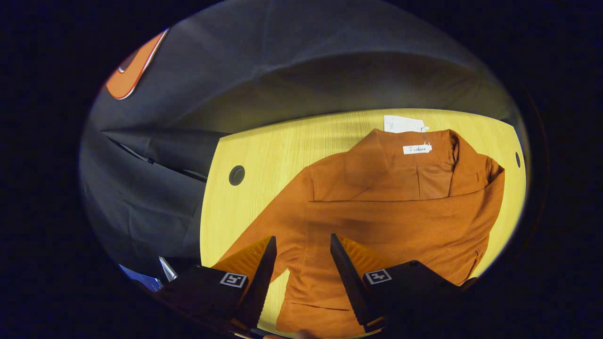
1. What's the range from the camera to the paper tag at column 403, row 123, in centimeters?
24cm
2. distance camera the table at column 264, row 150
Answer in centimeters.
36cm
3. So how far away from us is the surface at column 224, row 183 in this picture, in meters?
0.38m
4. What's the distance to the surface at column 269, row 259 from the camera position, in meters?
0.11m
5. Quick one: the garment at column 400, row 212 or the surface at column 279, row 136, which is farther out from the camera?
The surface at column 279, row 136
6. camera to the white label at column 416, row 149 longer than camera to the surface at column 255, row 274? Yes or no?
Yes
